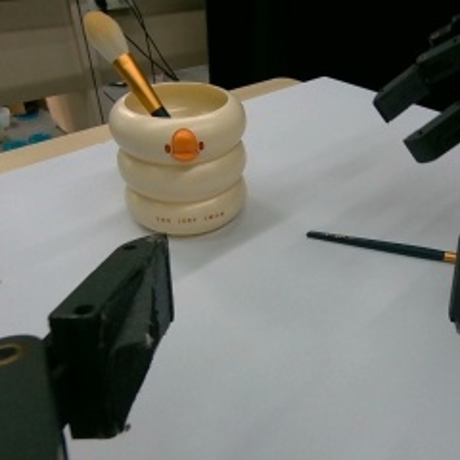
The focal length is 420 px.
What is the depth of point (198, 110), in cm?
35.3
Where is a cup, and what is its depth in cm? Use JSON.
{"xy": [183, 150], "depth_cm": 28.5}
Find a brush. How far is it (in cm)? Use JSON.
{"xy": [102, 31], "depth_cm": 30.4}
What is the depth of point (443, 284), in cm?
30.7
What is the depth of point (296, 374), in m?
0.240
